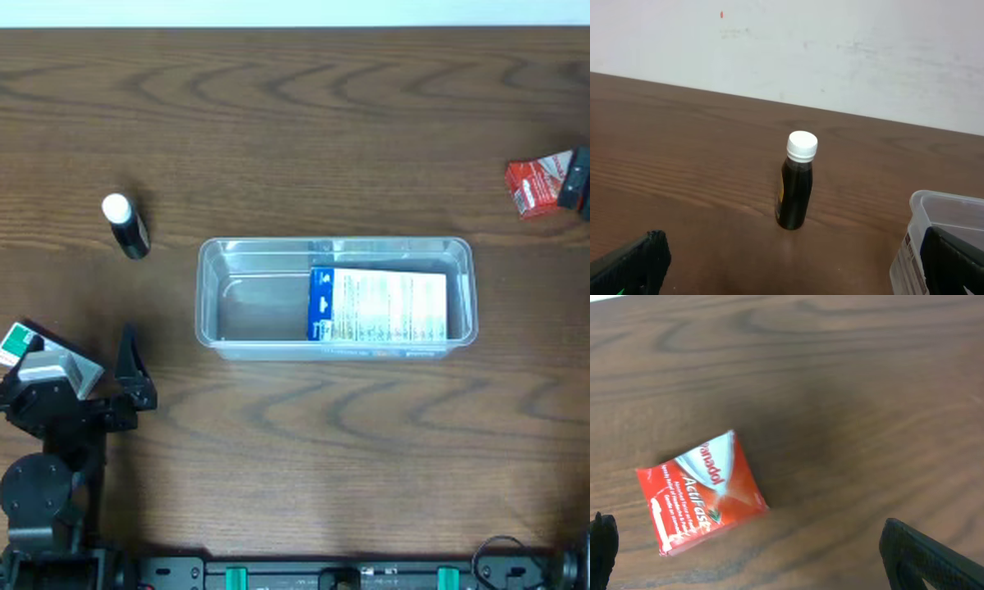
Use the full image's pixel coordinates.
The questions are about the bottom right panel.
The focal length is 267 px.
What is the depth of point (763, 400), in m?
0.265
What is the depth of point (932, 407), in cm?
25.1
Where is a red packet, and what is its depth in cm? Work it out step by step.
Pixel: (701, 492)
Edge pixels: (650, 515), (751, 472)
Span in the image = √((751 − 650)² + (515 − 472)²) = 110 px
Actual span ≈ 8.1 cm
Distance = focal length × actual span / span in the image = 267 × 8.1 / 110 = 19.7 cm
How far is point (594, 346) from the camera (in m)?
0.304
